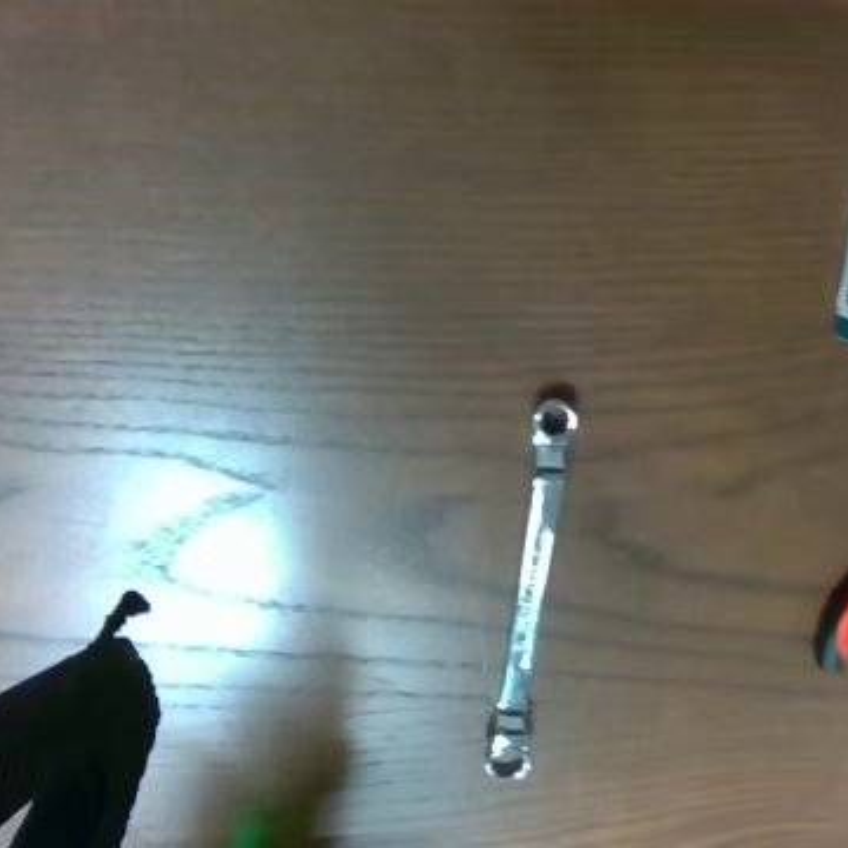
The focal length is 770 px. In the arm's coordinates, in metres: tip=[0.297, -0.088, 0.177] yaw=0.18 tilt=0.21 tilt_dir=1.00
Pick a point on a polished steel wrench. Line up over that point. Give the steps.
Polished steel wrench: pixel (509, 726)
Going straight down, the gripper lands at: (437, 376)
Error right in the picture: about 0.027 m
Error up in the picture: about -0.151 m
Picture right, in the arm's axes = (cos(yaw), sin(yaw)) = (cos(0.18), sin(0.18)) = (0.984, 0.179)
Picture up, in the arm's axes = (-sin(yaw), cos(yaw)) = (-0.179, 0.984)
Move = error right * picture right + error up * picture up = 0.027 * (0.984, 0.179) + (-0.151) * (-0.179, 0.984) = (0.054, -0.144) m
Target = tip + move = (0.297, -0.088) + (0.054, -0.144) = (0.351, -0.232) m
Length of the move = sqrt(0.054^2 + (-0.144)^2) = 0.154 m
Already lined up (within 0.02 m)? 0.154 >= 0.02, so no
